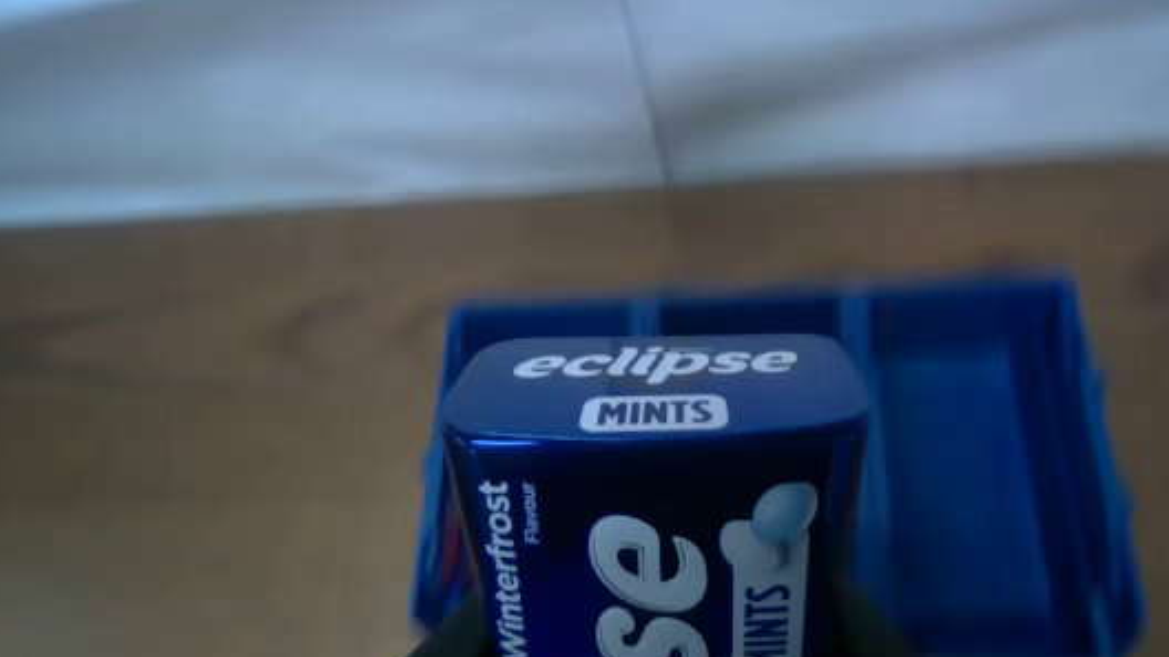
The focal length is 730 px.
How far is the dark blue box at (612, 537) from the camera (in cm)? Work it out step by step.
Physical span ≈ 3.4 cm
Endpoints: (470, 537), (849, 537)
Apparent span = 849 - 470 = 379 px
Depth = focal length * physical span / apparent span = 730 * 3.4 / 379 = 6.5 cm
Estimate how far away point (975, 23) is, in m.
0.34
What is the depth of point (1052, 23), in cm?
34.4
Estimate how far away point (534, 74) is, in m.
0.38
